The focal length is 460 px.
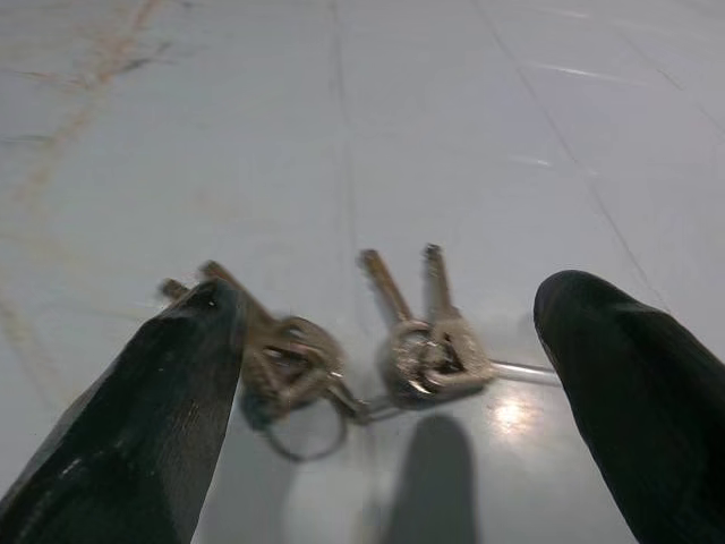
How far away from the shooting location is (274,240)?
6.06 inches

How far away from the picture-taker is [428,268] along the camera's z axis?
0.157 metres

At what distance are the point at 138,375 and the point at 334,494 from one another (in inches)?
2.40

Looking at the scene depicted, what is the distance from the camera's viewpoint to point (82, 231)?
0.144 metres

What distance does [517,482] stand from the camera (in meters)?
0.115

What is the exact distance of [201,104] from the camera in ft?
0.648

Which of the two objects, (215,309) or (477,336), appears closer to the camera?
(215,309)

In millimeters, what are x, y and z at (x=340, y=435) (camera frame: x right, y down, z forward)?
(-5, 42, 115)

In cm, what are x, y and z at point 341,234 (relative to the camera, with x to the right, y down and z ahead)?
(-0.7, -1.1, 16.1)

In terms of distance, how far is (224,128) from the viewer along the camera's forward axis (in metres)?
0.189

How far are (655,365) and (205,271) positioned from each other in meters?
0.117

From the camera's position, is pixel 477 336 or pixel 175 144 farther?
pixel 175 144

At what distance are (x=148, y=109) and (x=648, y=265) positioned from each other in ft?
0.691

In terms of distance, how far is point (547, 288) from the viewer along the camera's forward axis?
0.098 metres

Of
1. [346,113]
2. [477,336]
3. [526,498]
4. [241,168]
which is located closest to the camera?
[526,498]

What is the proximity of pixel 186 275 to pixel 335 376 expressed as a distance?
55 mm

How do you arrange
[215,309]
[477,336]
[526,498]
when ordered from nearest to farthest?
[215,309], [526,498], [477,336]

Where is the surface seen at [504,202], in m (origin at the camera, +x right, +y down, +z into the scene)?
(0.059, -0.026, 0.189)

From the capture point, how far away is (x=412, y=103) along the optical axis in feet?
0.752

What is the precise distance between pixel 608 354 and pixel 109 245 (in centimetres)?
13.7

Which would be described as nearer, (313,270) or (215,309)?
(215,309)

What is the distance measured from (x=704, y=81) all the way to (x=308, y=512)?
38.3 cm

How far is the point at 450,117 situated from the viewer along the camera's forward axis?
0.743 ft
